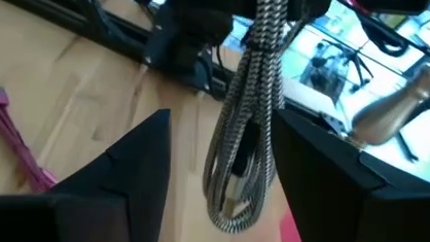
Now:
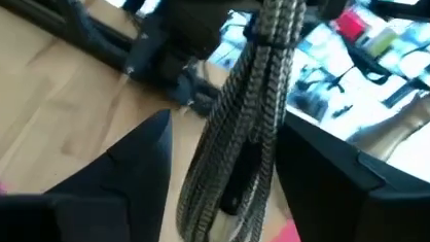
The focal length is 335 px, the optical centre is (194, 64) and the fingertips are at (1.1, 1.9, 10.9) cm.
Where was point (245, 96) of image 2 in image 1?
[244, 90]
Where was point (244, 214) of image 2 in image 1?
[249, 178]
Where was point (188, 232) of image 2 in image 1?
[210, 190]
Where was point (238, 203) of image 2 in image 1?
[245, 167]
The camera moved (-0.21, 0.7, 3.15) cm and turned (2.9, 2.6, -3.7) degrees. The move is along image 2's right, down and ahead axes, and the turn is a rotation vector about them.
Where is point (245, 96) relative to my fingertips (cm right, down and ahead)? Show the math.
In image 1: (244, 90)
Lens distortion: small
Corrected for the turn = (244, 90) rotated by (-2.9, -2.6, 3.7) degrees = (226, 110)
Parallax in x = 226 - 245 = -19 px
Pixels from centre = 226 - 194 = 32 px
Depth = (focal length * move right - pixels from centre * move ahead) / parallax = (335 * (-0.21) - 32 * 3.15) / (-19) = (-70.35 - 100.8) / (-19) = -171.15 / (-19) = 9.0 cm
Right of the camera = (x - centre x) * depth / focal length = (245 - 194) * 9.0 / 335 = 1.4 cm
Down from the camera = (y - centre y) * depth / focal length = (96 - 64) * 9.0 / 335 = 0.9 cm
From the fingertips = (right, down, depth) - fingertips = (1.4, 0.9, 9.0) - (1.1, 1.9, 10.9) = (0.3, -1.0, -1.9) cm
Between the fingers? maybe
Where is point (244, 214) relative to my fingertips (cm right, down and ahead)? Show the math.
In image 1: (249, 178)
Lens distortion: small
Corrected for the turn = (249, 178) rotated by (-2.9, -2.6, 3.7) degrees = (226, 199)
Parallax in x = 226 - 244 = -18 px
Pixels from centre = 226 - 194 = 32 px
Depth = (focal length * move right - pixels from centre * move ahead) / parallax = (335 * (-0.21) - 32 * 3.15) / (-18) = (-70.35 - 100.8) / (-18) = -171.15 / (-18) = 9.5 cm
Right of the camera = (x - centre x) * depth / focal length = (244 - 194) * 9.5 / 335 = 1.4 cm
Down from the camera = (y - centre y) * depth / focal length = (214 - 64) * 9.5 / 335 = 4.3 cm
From the fingertips = (right, down, depth) - fingertips = (1.4, 4.3, 9.5) - (1.1, 1.9, 10.9) = (0.3, 2.4, -1.4) cm
Between the fingers? maybe
